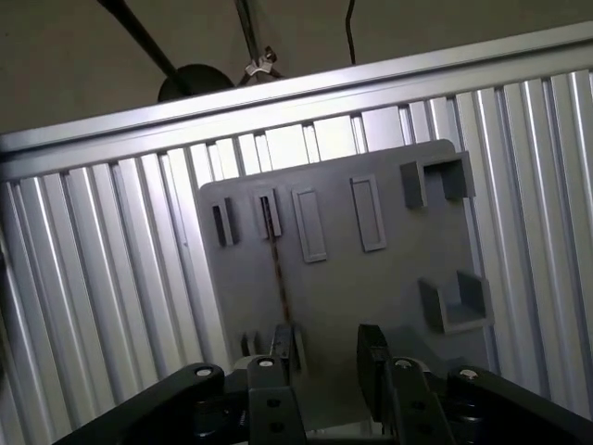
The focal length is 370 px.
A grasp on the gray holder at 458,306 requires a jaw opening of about 0.048 meters.
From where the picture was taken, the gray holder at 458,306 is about 0.291 meters away.
